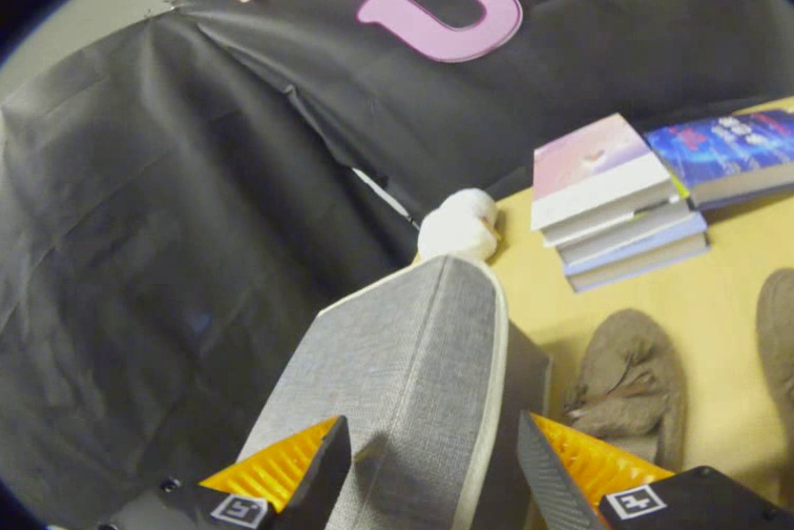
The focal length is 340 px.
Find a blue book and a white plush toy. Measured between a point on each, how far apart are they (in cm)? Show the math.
Blue book: at (716, 166), depth ≈ 25.2 cm
White plush toy: at (455, 226), depth ≈ 51.1 cm
Gap across the image ≈ 27.2 cm
Depth gap = 51.1 - 25.2 = 25.9 cm
Total distance = sqrt(gap across the image^2 + depth gap^2) = sqrt(27.2^2 + 25.9^2) = 37.6 cm
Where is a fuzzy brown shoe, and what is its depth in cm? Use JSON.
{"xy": [627, 394], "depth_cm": 18.3}
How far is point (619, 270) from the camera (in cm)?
34.2
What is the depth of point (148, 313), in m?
0.46
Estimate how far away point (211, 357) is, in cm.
52.7
